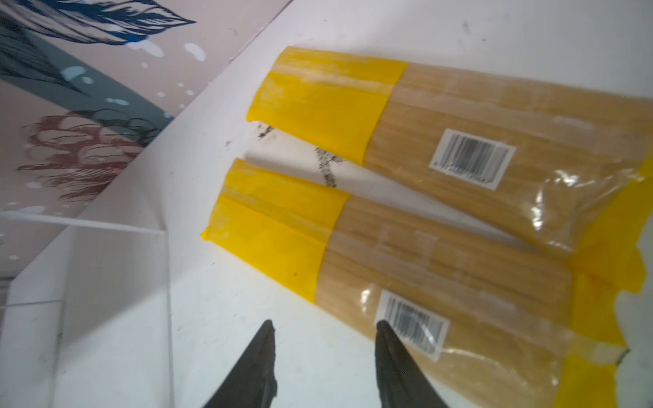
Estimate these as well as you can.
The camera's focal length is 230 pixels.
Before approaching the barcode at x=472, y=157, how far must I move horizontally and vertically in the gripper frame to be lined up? Right 91 mm, then up 47 mm.
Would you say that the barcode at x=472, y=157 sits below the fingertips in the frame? No.
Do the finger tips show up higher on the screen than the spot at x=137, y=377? Yes.
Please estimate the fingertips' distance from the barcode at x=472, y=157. 125 mm.
